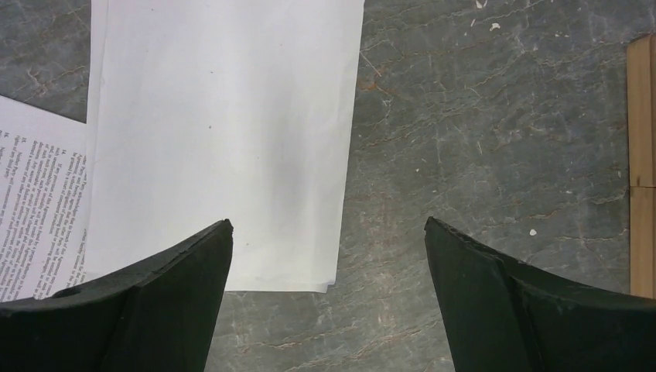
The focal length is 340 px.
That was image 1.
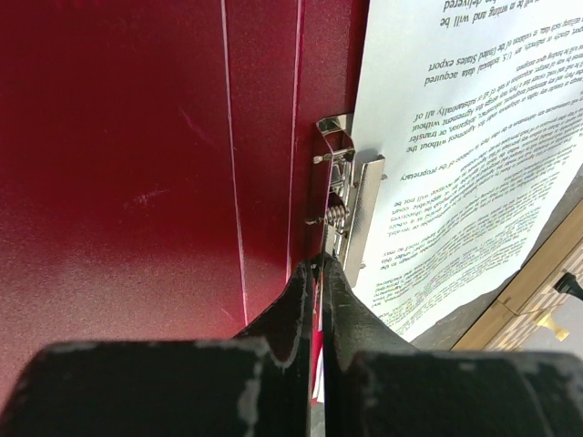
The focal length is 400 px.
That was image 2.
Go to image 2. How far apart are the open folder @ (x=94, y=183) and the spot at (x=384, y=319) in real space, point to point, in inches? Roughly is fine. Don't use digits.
seven inches

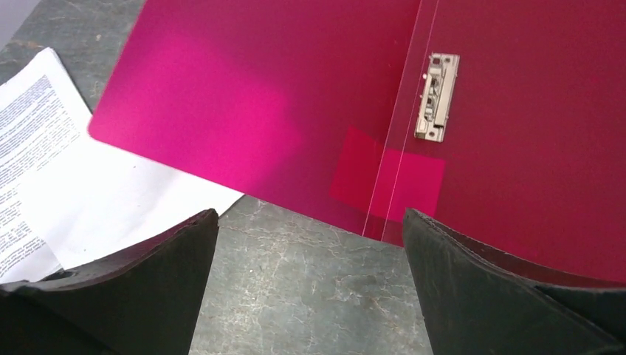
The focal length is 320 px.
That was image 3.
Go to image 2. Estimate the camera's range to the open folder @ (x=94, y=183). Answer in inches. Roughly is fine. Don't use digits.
three inches

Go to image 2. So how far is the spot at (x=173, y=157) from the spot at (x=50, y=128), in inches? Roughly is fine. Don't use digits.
one inch

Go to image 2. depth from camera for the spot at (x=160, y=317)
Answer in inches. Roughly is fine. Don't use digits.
five inches

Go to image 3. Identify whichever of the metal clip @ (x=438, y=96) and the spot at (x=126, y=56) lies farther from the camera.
the metal clip @ (x=438, y=96)

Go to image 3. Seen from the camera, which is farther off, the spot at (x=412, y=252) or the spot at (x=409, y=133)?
the spot at (x=409, y=133)

